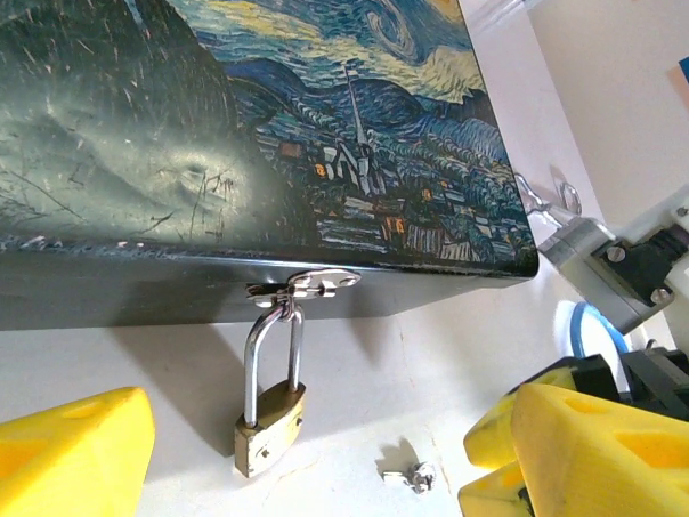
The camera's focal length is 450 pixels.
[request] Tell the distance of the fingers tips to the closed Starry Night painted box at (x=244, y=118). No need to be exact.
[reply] About 7 centimeters.
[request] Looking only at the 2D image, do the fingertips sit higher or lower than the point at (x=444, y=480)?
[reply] Higher.
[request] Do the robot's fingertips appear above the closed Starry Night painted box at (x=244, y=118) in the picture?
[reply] No.
